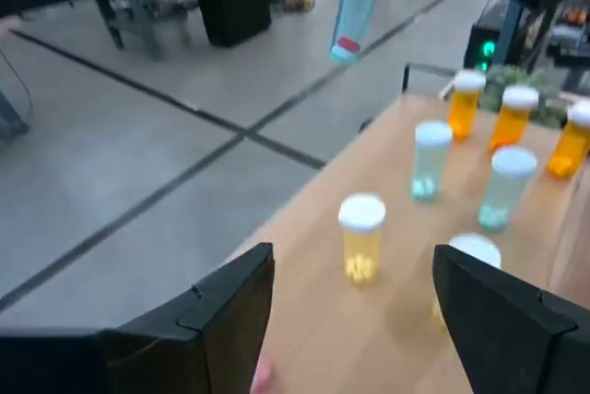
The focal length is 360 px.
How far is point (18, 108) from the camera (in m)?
2.406
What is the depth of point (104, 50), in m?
3.084
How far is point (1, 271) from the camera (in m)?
1.457
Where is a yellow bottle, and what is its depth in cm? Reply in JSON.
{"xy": [587, 114], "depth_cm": 26.5}
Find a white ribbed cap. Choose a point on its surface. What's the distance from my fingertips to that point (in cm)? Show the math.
Where the fingertips would meet: pixel (362, 262), depth ~ 11.0 cm
White ribbed cap: pixel (362, 211), depth ~ 20.5 cm
Ahead = object depth - fingertip depth = 20.5 - 11.0 = 9.5 cm
Right of the fingertips ~ 0.9 cm
Down from the fingertips ~ -1.2 cm
Total distance = sqrt(ahead**2 + right**2 + down**2) = sqrt(9.5**2 + 0.9**2 + (-1.2)**2) = 9.6 cm
